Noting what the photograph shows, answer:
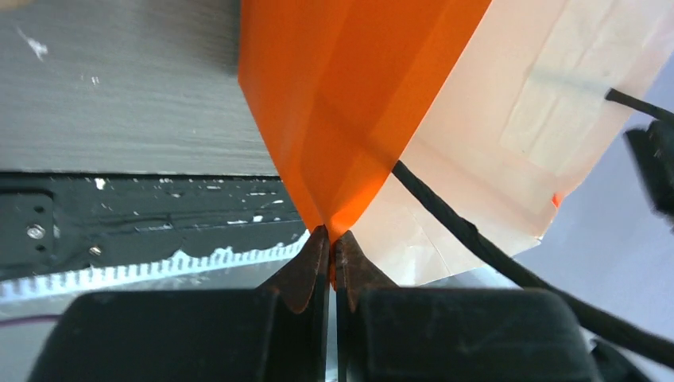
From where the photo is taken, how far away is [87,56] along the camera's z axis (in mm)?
269

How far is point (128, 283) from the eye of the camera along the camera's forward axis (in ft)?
1.242

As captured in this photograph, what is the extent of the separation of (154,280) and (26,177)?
0.549 feet

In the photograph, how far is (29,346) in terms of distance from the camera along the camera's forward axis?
13.70 inches

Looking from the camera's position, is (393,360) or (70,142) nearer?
(393,360)

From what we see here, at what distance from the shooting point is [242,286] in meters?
0.482

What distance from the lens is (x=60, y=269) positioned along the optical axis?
329 millimetres

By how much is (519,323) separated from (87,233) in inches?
15.52

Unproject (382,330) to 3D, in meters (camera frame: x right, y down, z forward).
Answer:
(0.004, 0.013, 0.033)

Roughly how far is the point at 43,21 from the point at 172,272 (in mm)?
271

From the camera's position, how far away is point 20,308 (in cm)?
32.6

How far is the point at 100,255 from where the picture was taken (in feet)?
1.131

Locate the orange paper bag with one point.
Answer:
(350, 87)

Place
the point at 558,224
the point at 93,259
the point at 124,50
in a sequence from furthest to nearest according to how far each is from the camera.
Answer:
the point at 558,224 → the point at 93,259 → the point at 124,50

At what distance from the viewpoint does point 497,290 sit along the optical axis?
0.110ft

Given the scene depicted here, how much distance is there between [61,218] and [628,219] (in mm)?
849

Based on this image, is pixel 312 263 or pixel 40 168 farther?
pixel 40 168

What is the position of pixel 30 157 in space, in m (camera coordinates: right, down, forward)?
(-0.250, -0.030, 0.278)
